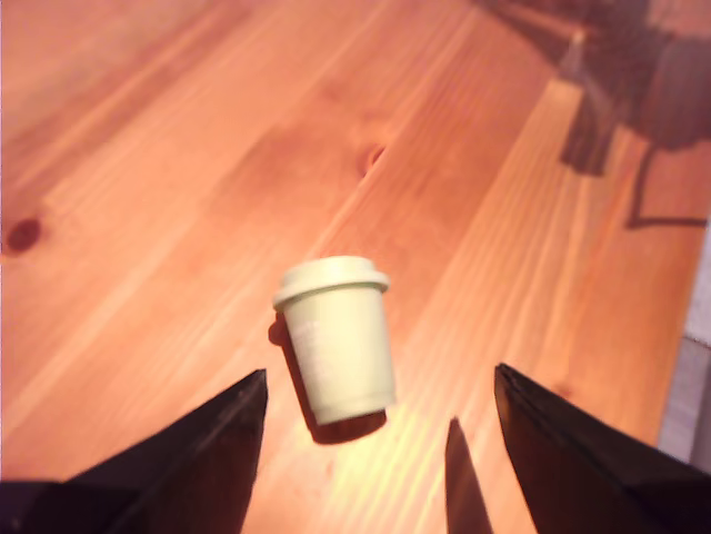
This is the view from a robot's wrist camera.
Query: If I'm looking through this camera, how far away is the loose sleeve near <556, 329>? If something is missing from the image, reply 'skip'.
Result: skip
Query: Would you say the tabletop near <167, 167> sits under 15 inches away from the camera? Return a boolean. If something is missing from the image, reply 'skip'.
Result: true
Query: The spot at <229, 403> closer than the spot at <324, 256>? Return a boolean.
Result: true
